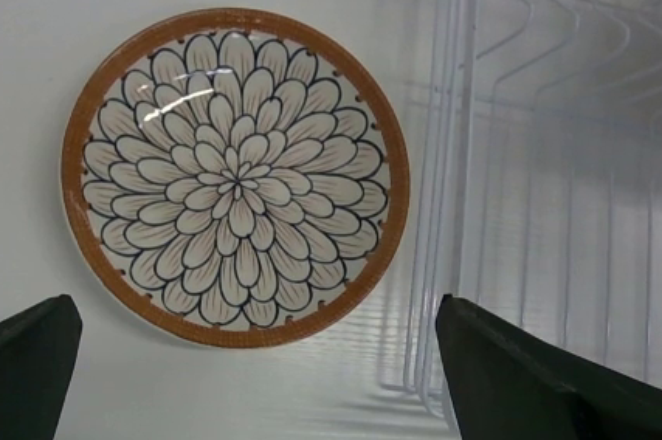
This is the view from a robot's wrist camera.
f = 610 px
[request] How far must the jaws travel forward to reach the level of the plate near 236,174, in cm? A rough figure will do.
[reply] 19
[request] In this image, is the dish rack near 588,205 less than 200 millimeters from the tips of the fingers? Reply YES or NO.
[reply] NO
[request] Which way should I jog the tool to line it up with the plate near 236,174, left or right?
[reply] left
